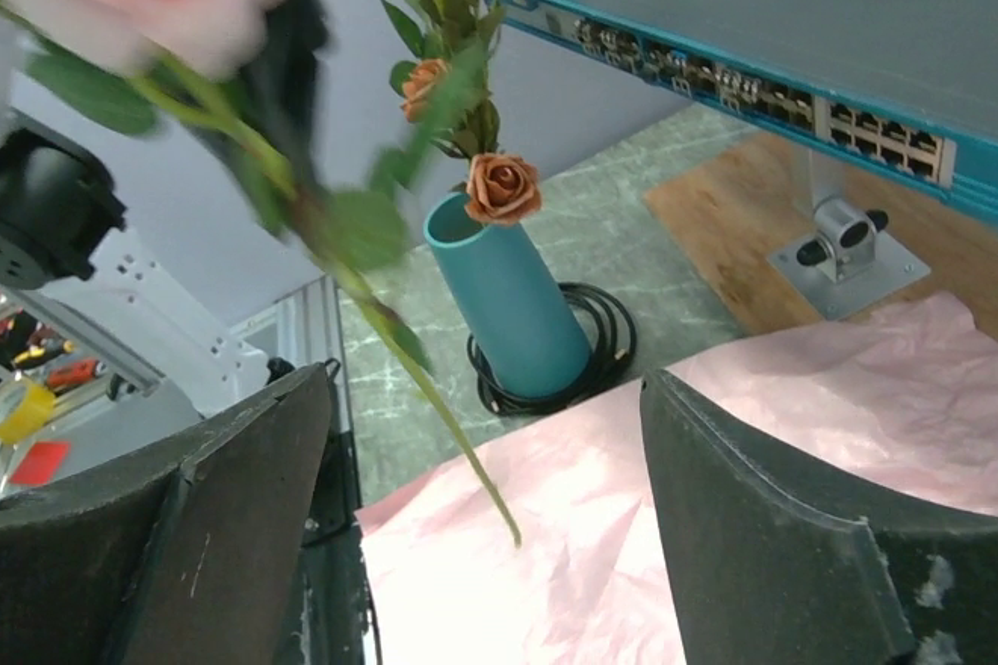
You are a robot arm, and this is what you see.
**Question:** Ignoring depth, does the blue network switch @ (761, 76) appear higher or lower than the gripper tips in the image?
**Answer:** In the image, the blue network switch @ (761, 76) appears higher than the gripper tips.

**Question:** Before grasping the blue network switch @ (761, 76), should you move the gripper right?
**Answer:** yes

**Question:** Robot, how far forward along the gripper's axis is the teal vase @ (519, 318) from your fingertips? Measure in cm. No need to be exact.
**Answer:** Around 27 cm to go.

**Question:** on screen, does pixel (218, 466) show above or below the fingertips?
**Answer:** In the picture, pixel (218, 466) is below the fingertips.

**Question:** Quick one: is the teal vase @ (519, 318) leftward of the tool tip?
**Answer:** no

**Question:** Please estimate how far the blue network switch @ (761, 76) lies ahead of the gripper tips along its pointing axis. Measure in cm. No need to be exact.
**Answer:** 23 cm in the pointing direction.

